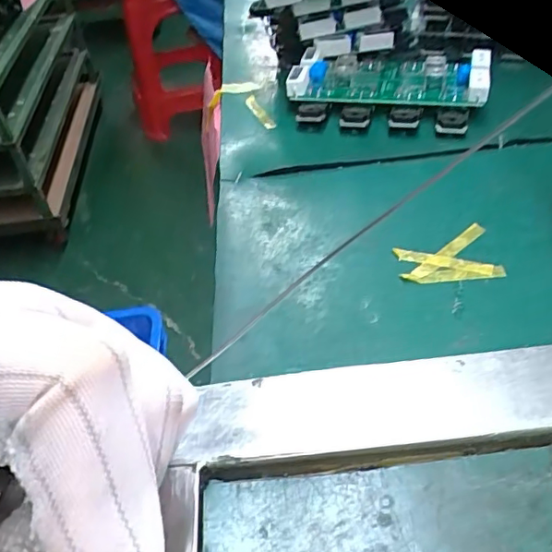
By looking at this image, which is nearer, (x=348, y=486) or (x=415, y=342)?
(x=348, y=486)

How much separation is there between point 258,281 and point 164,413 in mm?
112

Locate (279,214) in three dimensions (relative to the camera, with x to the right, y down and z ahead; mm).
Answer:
(1, -28, 256)

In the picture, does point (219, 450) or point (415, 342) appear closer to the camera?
point (219, 450)

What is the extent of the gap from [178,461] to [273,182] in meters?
0.148

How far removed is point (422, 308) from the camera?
0.209m

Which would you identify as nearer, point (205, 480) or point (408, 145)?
point (205, 480)

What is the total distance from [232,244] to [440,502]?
0.127m

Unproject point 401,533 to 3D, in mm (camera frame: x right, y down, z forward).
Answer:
(35, 71, 156)

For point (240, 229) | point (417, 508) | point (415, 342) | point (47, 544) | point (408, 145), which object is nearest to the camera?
point (47, 544)

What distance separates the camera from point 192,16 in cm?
210.0

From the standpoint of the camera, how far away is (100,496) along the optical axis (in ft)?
0.321

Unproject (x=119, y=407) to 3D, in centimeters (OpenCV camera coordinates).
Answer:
(-2.9, 2.4, 10.4)

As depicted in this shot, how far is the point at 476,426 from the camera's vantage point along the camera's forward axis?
17.2 cm

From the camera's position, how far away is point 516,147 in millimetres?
279

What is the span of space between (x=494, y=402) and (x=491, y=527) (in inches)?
1.49

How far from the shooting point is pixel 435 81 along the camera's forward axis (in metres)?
0.306

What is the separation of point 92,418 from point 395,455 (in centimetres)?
10.3

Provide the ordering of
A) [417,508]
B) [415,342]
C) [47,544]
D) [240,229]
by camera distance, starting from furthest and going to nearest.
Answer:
1. [240,229]
2. [415,342]
3. [417,508]
4. [47,544]

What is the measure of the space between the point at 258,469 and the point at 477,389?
0.243ft

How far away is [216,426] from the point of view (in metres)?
0.177

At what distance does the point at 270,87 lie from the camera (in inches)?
14.34

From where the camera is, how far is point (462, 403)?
0.177 m
